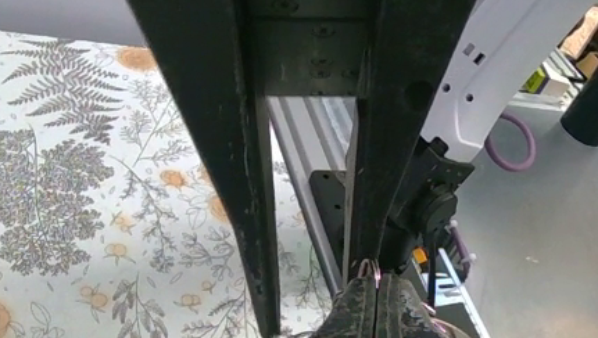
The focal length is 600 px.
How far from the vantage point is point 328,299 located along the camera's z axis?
49.1cm

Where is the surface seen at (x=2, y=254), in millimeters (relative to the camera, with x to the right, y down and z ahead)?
(-205, 61, 448)

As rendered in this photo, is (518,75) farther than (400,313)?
Yes

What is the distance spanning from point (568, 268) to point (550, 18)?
326mm

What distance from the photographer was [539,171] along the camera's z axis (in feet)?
2.363

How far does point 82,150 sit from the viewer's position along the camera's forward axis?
543mm

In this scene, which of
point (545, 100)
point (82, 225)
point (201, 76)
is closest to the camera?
point (201, 76)

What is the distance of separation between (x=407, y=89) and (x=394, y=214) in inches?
11.98

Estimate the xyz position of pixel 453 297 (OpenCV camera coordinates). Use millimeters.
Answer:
(140, 117, 524)

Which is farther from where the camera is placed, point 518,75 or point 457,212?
point 457,212

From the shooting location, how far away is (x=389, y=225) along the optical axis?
48.0 centimetres

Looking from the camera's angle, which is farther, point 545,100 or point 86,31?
point 545,100

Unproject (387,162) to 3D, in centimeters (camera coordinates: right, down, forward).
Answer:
(2.3, -0.1, 14.9)

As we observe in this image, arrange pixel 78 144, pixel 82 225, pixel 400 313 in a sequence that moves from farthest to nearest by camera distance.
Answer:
pixel 78 144 → pixel 82 225 → pixel 400 313

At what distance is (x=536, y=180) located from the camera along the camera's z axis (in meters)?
0.702

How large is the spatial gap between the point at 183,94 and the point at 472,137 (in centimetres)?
31.1

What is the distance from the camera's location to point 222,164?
0.150 metres

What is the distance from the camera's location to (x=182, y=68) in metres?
0.136

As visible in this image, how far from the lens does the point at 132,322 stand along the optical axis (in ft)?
1.421

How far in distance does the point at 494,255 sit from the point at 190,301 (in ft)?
0.997

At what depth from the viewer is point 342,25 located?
0.500ft

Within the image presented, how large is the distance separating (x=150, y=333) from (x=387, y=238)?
0.195 metres

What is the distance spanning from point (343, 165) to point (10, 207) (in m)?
0.293
